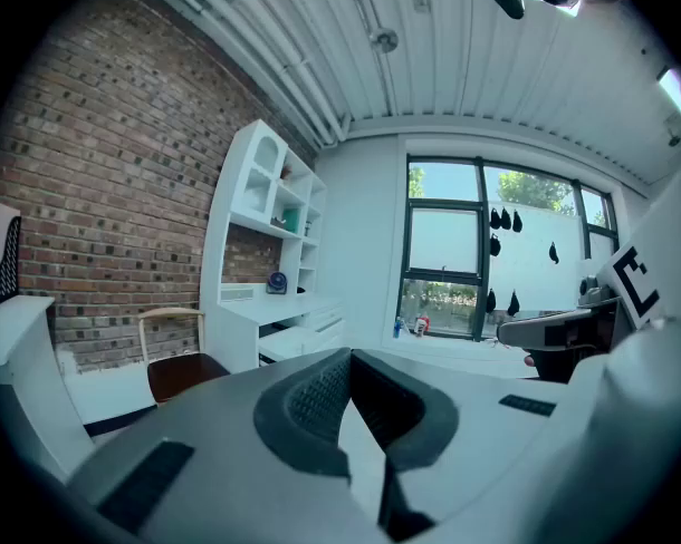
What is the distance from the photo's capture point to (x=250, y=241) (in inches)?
49.89

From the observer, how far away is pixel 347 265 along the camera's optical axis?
65.29 inches

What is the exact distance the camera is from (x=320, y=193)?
5.531ft

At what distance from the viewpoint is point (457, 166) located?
159.8 centimetres

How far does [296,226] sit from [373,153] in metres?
1.278

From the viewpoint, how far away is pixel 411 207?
176.4cm

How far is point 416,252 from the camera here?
5.724 ft

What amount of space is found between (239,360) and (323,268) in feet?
3.796

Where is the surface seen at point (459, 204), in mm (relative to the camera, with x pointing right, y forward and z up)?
(1333, 1555, 759)

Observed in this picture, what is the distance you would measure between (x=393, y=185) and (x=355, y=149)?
2.319 feet

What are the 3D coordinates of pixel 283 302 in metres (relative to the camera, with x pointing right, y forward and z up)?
(-0.383, 1.088, -0.205)

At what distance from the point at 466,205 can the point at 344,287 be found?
5.381 feet

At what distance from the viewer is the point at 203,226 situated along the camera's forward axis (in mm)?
896

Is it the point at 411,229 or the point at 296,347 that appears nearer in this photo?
the point at 296,347

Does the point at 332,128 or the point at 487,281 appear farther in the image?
the point at 332,128

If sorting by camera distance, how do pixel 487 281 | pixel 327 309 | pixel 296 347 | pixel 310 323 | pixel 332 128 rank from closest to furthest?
pixel 296 347
pixel 310 323
pixel 327 309
pixel 487 281
pixel 332 128

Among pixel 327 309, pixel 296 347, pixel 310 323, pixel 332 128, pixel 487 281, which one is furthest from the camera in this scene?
pixel 332 128

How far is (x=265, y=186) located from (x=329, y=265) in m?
0.957

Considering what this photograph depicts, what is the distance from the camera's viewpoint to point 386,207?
1.591m

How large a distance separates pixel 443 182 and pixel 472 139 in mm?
632

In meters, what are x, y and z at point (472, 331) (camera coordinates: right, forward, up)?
(1.421, 1.473, -0.664)

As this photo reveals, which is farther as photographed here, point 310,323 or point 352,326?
point 352,326

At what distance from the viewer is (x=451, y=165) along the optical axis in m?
1.625
